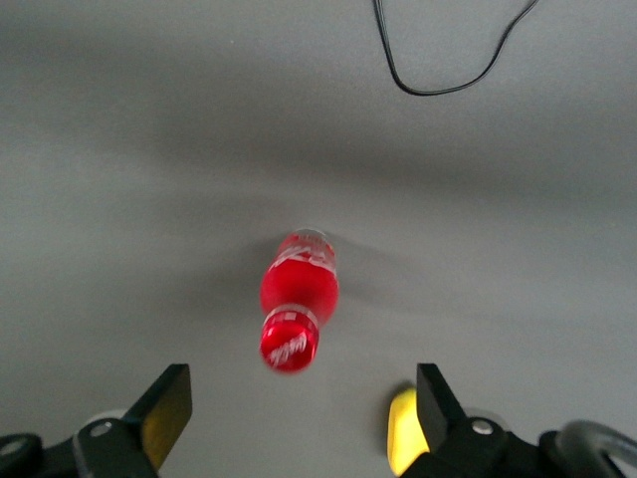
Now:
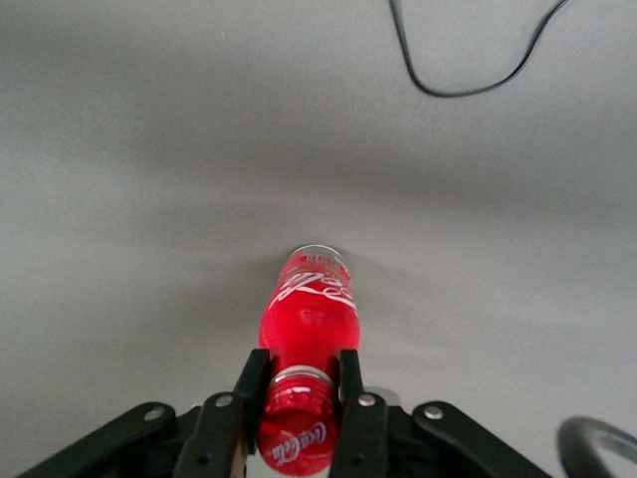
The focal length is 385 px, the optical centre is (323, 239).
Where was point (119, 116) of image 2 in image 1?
[144, 113]
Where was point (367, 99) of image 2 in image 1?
[356, 97]
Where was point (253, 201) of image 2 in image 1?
[259, 186]
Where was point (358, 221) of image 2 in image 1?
[349, 203]
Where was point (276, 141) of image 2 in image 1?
[278, 135]
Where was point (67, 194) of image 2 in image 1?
[99, 181]
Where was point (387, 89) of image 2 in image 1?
[373, 88]
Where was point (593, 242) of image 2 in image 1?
[553, 221]
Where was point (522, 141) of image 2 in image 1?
[490, 133]
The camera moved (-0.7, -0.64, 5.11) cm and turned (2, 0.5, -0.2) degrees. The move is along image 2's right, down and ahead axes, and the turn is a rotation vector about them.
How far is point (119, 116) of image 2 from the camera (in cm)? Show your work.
In image 1: (144, 113)
Lens distortion: small
With the camera's turn undone = (144, 113) rotated by (-2, -0.5, 0.2) degrees = (142, 127)
Shift in x = 142 − 119 = 23 px
Pixels from centre = 142 − 323 = -181 px
Depth = (focal length × move right − pixels from centre × move ahead) / shift = (385 × (-0.7) − (-181) × 5.11) / 23 = (-269.5 − (-924.91)) / 23 = 655.41 / 23 = 28.5 cm
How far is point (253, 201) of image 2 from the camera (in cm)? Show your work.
In image 1: (259, 186)
Lens distortion: small
With the camera's turn undone = (259, 186) rotated by (-2, -0.5, 0.2) degrees = (256, 199)
Shift in x = 256 − 253 = 3 px, too small to triangulate
Depth by eye ≈ 30.2 cm
